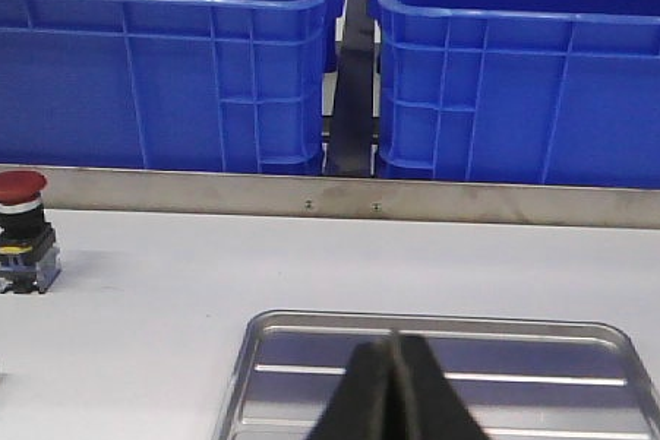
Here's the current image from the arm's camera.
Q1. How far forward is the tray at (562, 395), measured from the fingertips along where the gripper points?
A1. Around 9.7 inches to go.

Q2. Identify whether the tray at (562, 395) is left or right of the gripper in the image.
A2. Should be right.

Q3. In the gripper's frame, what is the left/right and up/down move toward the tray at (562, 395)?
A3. Shift 3.9 inches to the right and 7.0 inches down.

